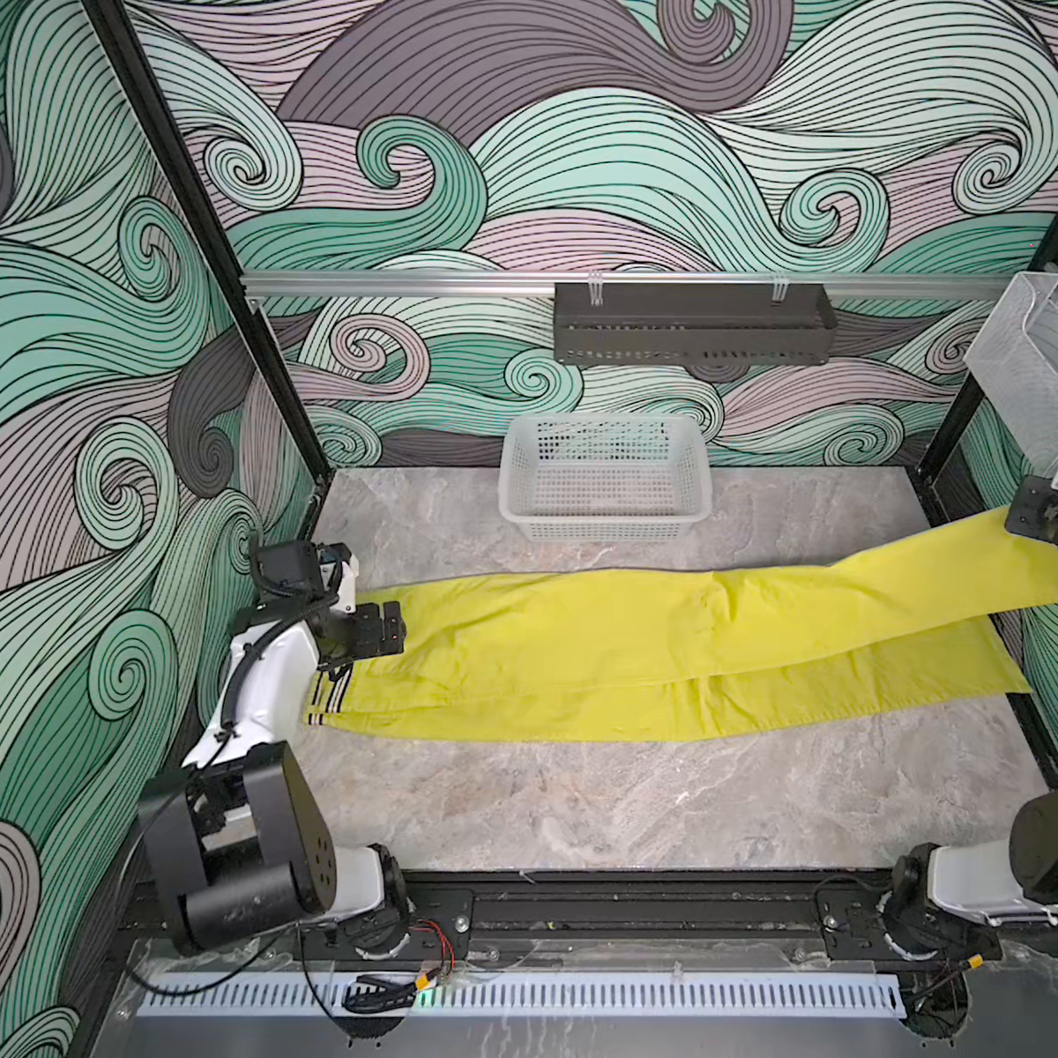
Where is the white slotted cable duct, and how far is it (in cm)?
(226, 994), 71.1 cm
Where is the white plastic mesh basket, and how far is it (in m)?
(569, 479), 1.214 m
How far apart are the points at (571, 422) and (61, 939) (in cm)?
96.1
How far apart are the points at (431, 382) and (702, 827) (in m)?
0.824
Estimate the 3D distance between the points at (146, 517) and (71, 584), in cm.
13.4
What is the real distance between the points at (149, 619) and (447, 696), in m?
0.389
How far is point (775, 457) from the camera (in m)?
1.258
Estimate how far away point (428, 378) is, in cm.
112.6
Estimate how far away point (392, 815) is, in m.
0.836
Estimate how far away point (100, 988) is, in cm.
71.8
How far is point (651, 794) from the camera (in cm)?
85.1
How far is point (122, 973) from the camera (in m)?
0.719
